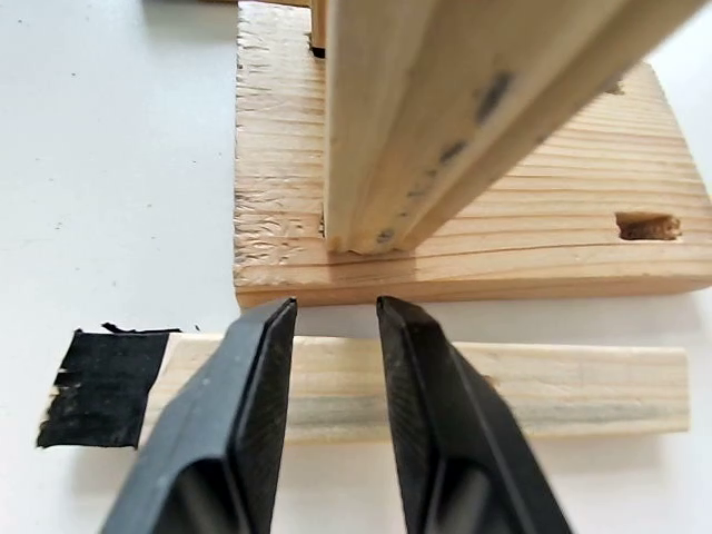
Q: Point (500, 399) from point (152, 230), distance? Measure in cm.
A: 13.1 cm.
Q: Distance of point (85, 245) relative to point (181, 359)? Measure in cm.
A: 6.3 cm.
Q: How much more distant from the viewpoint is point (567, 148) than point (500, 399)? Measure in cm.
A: 8.9 cm.
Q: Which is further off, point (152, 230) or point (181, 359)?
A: Point (152, 230).
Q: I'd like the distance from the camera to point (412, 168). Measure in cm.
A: 6.6 cm.
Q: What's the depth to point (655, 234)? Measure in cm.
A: 15.2 cm.
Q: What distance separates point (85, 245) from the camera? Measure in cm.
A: 12.6 cm.
